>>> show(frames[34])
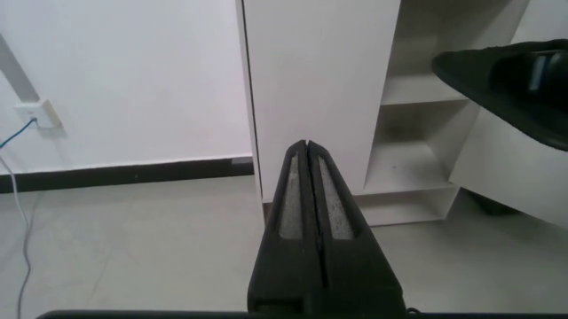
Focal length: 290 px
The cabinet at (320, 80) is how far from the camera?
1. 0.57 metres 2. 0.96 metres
1.
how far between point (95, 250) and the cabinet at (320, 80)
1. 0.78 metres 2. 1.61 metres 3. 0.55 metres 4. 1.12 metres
1.
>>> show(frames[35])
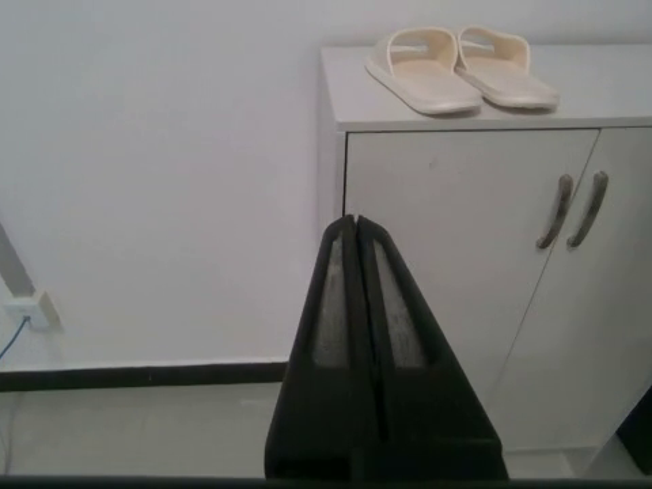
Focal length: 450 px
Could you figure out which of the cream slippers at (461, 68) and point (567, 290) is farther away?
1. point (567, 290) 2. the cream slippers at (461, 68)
1.
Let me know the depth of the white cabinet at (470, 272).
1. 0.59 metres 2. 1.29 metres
1.
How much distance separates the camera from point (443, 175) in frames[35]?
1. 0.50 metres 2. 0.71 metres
1.
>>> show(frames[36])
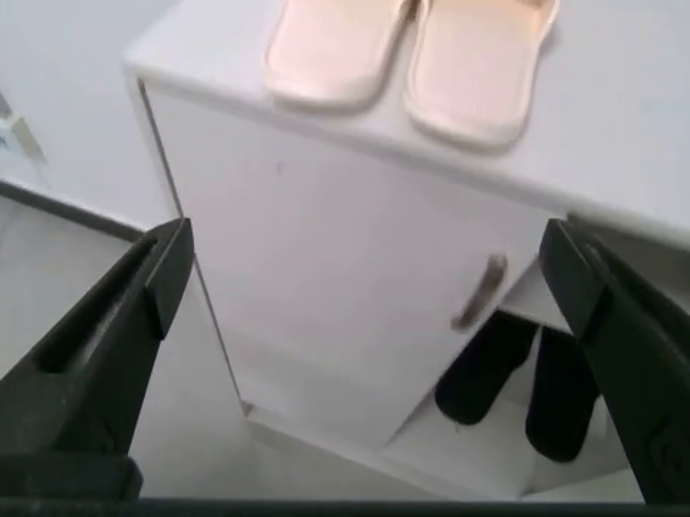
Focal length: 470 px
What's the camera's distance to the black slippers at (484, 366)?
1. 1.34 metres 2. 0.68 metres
2.
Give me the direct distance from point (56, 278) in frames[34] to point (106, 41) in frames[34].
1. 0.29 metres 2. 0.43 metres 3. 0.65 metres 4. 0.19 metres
3.
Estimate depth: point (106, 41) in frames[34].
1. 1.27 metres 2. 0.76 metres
2.
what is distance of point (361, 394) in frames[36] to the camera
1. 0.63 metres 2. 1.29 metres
1.
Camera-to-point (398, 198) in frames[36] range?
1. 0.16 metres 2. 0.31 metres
2.
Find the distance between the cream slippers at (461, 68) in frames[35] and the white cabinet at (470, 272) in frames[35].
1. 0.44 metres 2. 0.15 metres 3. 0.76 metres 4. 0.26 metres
4.
